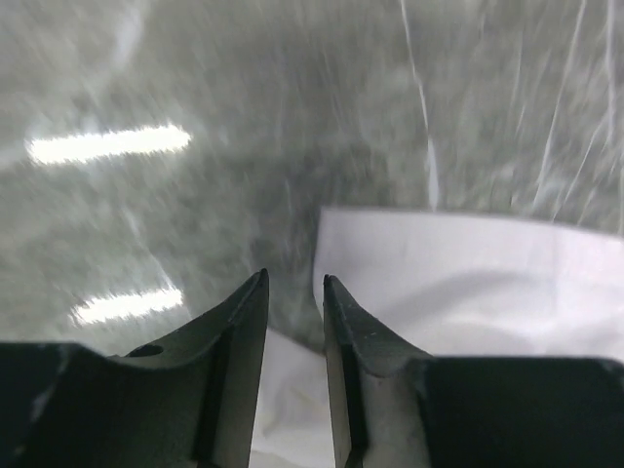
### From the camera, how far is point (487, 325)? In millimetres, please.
200 millimetres.

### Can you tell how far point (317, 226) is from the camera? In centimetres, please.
16.9 centimetres.

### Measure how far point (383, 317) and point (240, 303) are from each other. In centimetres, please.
9.8 centimetres.

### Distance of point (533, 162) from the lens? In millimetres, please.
184 millimetres.

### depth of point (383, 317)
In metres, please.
0.186 metres.

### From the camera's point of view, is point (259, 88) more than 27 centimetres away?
Nope.

